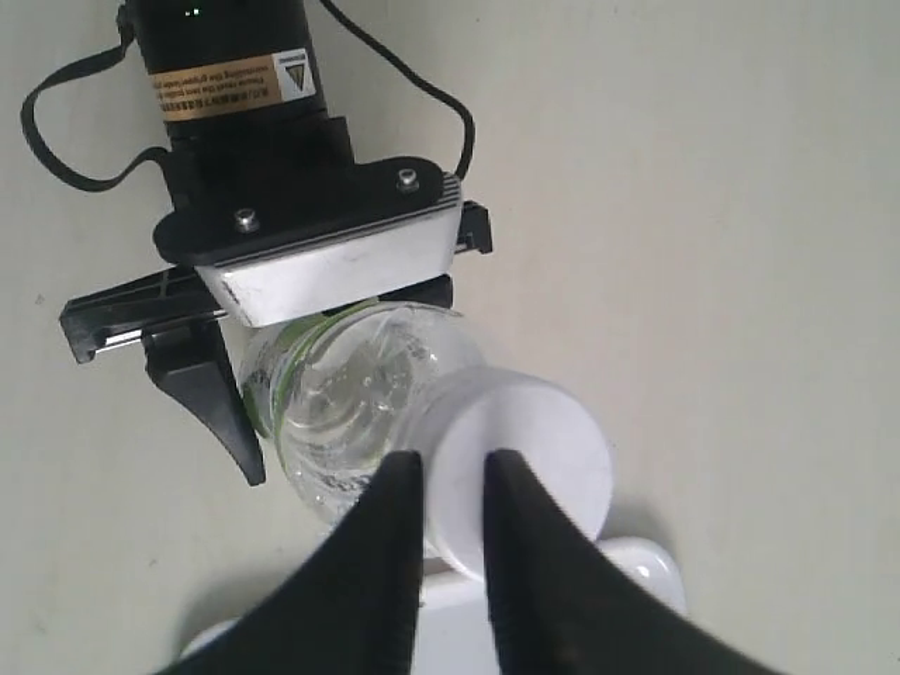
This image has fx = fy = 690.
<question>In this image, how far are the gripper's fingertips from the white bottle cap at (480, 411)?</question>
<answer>Roughly 0.018 m</answer>
